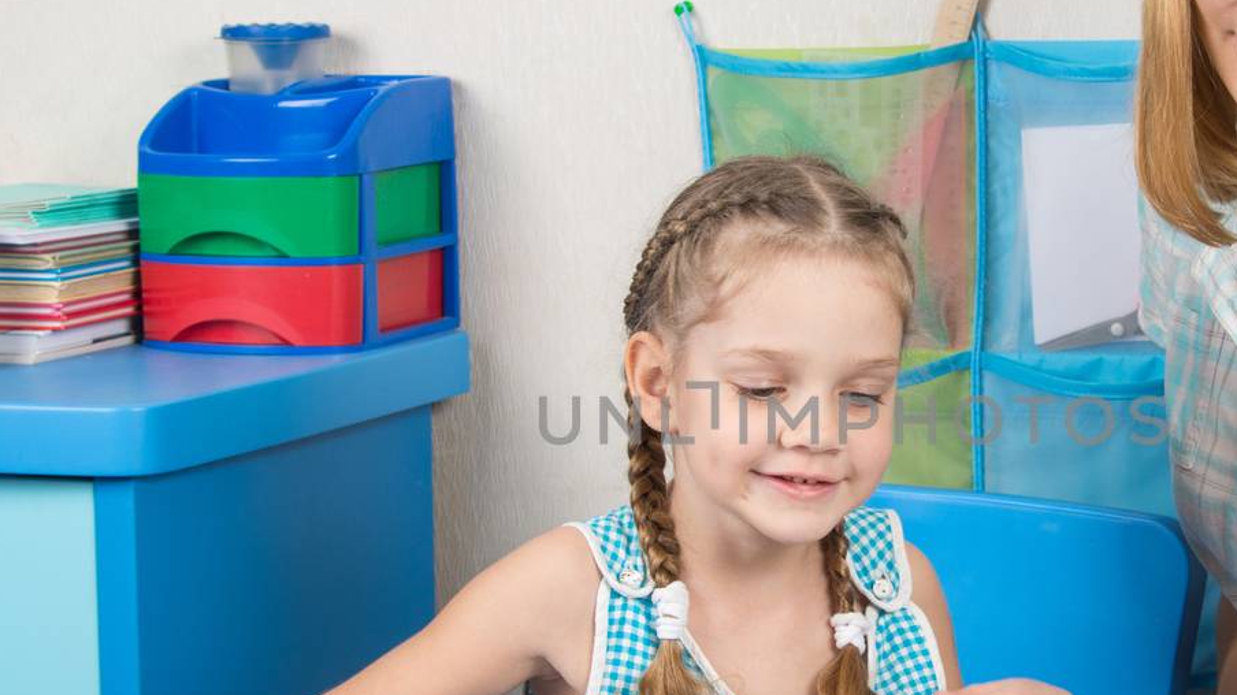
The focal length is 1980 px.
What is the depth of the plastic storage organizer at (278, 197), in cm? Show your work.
Opposite edges: (137, 209), (458, 209)
Actual span ≈ 26.5 cm
Span in the image = 458 − 137 = 321 px
Depth = focal length × actual span / span in the image = 1980 × 26.5 / 321 = 163.5 cm
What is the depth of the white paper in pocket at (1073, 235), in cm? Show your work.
Opposite edges: (1074, 125), (1088, 342)
Actual span ≈ 17.8 cm
Span in the image = √((1088 − 1074)² + (342 − 125)²) = 217 px
Depth = focal length × actual span / span in the image = 1980 × 17.8 / 217 = 162.4 cm
